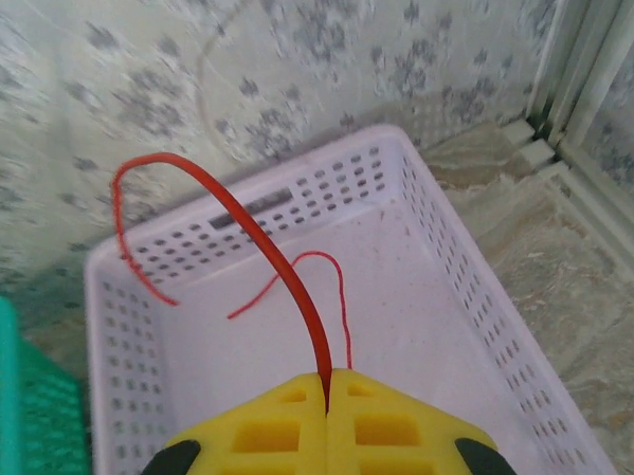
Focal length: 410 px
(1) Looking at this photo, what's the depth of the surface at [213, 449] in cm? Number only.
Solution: 6.2
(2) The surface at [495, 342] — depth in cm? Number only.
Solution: 26.1
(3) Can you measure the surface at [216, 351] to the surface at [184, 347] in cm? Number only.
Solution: 2.9
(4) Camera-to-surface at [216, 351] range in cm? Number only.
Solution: 33.6
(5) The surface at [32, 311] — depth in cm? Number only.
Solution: 36.4
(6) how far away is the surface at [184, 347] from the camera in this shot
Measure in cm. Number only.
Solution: 34.4
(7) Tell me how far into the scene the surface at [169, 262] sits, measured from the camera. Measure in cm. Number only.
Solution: 34.2
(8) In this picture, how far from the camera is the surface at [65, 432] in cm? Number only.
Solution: 29.7
